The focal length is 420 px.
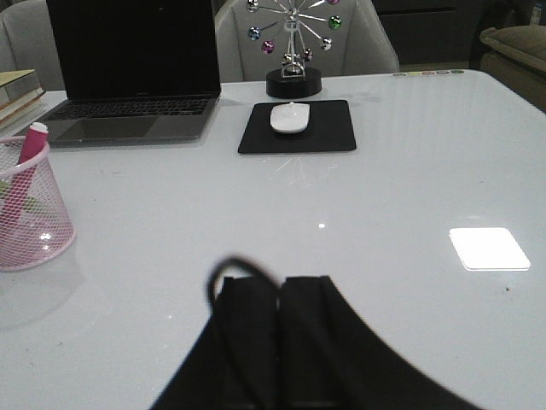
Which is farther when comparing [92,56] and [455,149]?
[92,56]

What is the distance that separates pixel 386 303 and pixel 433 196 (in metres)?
0.175

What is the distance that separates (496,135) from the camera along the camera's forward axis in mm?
579

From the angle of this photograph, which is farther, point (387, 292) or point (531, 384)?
point (387, 292)

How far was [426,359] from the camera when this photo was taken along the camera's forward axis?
287mm

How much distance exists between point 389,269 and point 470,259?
7.2 centimetres

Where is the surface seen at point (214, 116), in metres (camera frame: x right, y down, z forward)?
(-0.095, -0.134, 0.716)

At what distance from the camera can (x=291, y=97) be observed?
0.771 m

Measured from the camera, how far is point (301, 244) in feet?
1.319

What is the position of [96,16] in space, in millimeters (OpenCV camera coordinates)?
(-313, -321, 763)

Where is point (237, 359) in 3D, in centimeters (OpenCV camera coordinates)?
(-0.6, 3.1, 8.1)

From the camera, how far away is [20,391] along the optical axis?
0.286 m

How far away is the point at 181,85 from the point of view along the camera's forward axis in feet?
2.630

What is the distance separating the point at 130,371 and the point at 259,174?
29.0 cm

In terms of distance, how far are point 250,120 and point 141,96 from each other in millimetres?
252

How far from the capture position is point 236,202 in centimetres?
47.4

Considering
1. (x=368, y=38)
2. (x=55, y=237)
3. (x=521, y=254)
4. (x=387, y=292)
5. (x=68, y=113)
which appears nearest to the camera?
(x=387, y=292)

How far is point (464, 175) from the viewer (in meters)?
0.494

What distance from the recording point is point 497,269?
0.357 metres

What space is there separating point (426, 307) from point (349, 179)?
20.6 cm

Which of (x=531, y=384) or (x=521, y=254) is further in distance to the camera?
(x=521, y=254)

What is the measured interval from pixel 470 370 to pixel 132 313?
0.251 metres

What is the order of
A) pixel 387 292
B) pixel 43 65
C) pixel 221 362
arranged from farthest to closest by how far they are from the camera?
pixel 43 65 > pixel 387 292 > pixel 221 362
